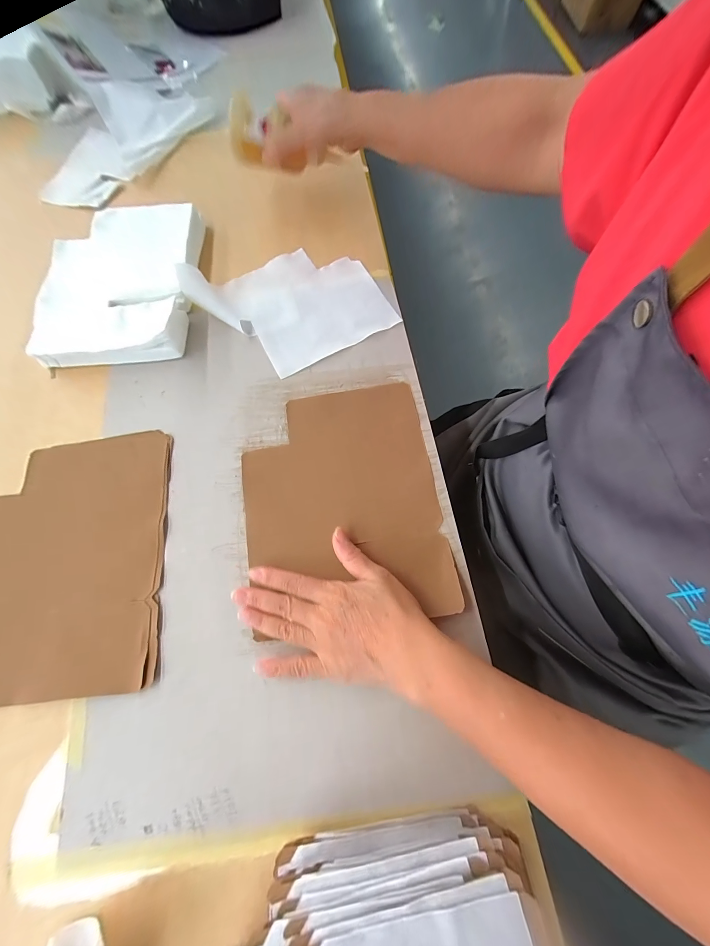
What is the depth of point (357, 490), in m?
0.34
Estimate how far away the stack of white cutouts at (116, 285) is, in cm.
43.2
